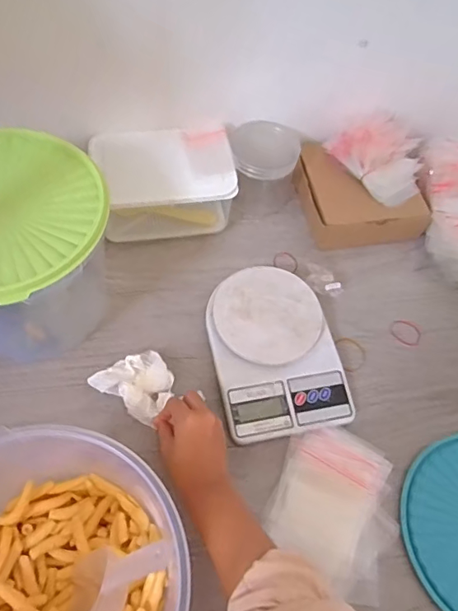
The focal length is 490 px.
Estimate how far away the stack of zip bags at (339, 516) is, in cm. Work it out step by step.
Endpoints: (343, 429), (344, 600)
Actual size ~ 18.3 cm
Apparent size = sqrt((344 - 343)**2 + (600 - 429)**2) = 171 px
Depth = focal length * actual size / apparent size = 490 * 18.3 / 171 = 52.4 cm
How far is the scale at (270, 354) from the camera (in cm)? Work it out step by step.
Endpoints: (257, 265), (295, 434)
Actual size ~ 21.3 cm
Apparent size = sqrt((295 - 257)**2 + (434 - 265)**2) = 173 px
Depth = focal length * actual size / apparent size = 490 * 21.3 / 173 = 60.3 cm
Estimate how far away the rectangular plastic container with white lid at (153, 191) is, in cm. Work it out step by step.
Endpoints: (88, 153), (233, 154)
Actual size ~ 20.2 cm
Apparent size = sqrt((233 - 88)**2 + (154 - 153)**2) = 145 px
Depth = focal length * actual size / apparent size = 490 * 20.2 / 145 = 68.3 cm
